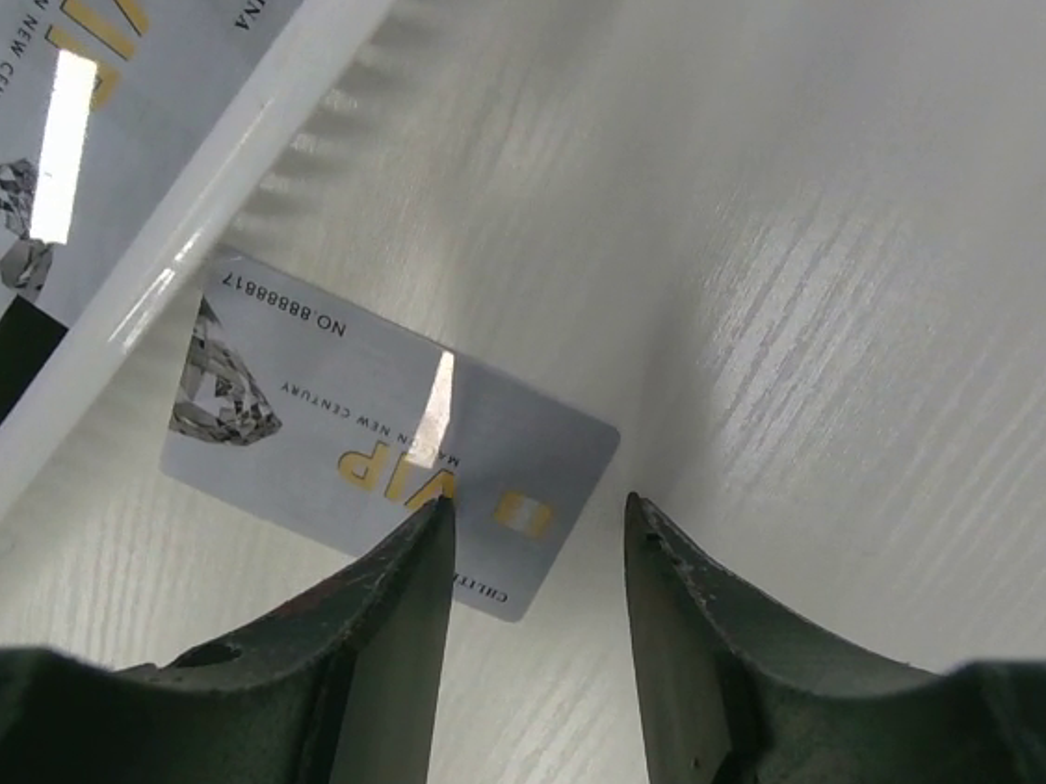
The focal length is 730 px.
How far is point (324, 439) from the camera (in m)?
0.148
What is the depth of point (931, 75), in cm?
11.5
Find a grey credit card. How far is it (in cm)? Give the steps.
Pixel: (324, 418)
Edge pixels: (188, 357), (569, 531)
Size in the image = √((569 − 188)² + (531 − 357)²) = 419 px
Actual size ≈ 8.4 cm
Distance from the camera = focal length × actual size / size in the image = 730 × 8.4 / 419 = 14.6 cm
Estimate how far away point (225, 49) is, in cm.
11.6
